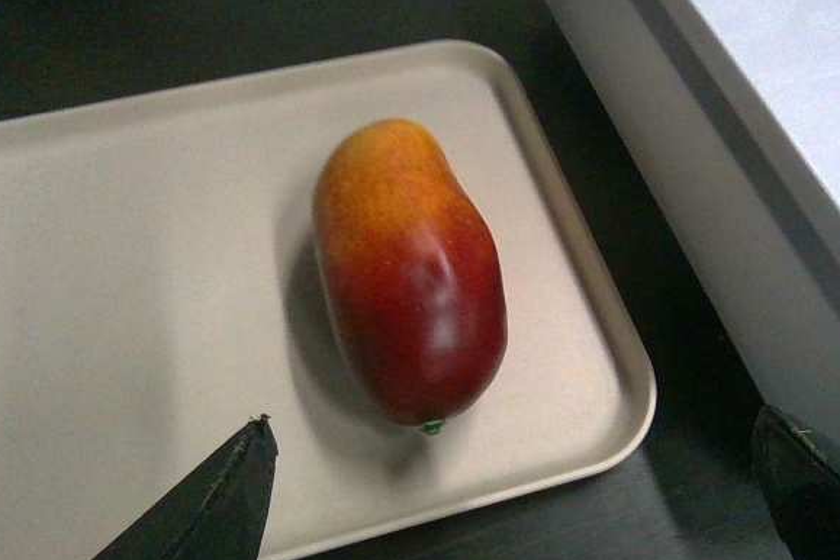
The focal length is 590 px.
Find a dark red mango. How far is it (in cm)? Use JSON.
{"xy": [412, 279], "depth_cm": 17.8}
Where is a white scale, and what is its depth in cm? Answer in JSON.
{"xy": [795, 138], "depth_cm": 15.9}
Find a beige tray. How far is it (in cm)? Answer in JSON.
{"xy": [126, 285], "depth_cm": 23.8}
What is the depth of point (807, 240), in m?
0.153
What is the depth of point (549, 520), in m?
0.199
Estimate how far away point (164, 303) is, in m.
0.234
